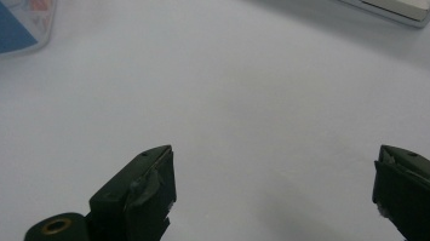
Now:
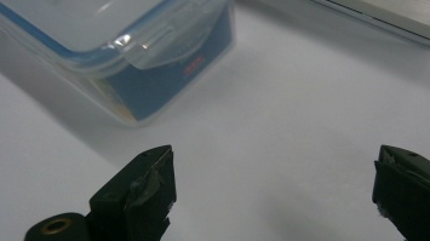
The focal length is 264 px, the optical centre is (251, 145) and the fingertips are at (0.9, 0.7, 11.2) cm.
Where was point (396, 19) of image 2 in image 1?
[381, 1]
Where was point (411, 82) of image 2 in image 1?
[398, 62]
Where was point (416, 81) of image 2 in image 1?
[405, 60]
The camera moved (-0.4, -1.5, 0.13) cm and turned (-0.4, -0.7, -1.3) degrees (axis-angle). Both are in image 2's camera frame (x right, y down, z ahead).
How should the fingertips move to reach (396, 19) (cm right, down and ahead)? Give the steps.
Same point in image 1: (381, 1)
Lens distortion: small, but the shift is too small to rely on once the turn is undone
Depth by eye ≈ 20.5 cm
Right of the camera = (x − centre x) × depth / focal length = (396 − 251) × 20.5 / 264 = 11.3 cm
Down from the camera = (y − centre y) × depth / focal length = (19 − 145) × 20.5 / 264 = -9.8 cm
From the fingertips = (right, down, depth) − fingertips = (11.3, -9.8, 20.5) − (0.9, 0.7, 11.2) = (10.4, -10.5, 9.3) cm
Between the fingers? no
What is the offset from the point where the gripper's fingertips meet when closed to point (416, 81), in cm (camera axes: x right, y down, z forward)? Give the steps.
Same point in image 1: (405, 60)
Lens distortion: small
Corrected for the turn = (405, 60) rotated by (0.4, 0.7, 1.3) degrees = (412, 61)
Disparity in y = 61 − 81 = -20 px
Pixels from centre = 61 − 145 = -84 px
Depth = (focal length × move down − pixels from centre × move ahead) / disparity = (264 × (-1.5) − (-84) × 0.13) / (-20) = (-396 − (-10.92)) / (-20) = -385.08 / (-20) = 19.3 cm
Right of the camera = (x − centre x) × depth / focal length = (416 − 251) × 19.3 / 264 = 12.1 cm
Down from the camera = (y − centre y) × depth / focal length = (81 − 145) × 19.3 / 264 = -4.7 cm
From the fingertips = (right, down, depth) − fingertips = (12.1, -4.7, 19.3) − (0.9, 0.7, 11.2) = (11.2, -5.4, 8.1) cm
Between the fingers? no
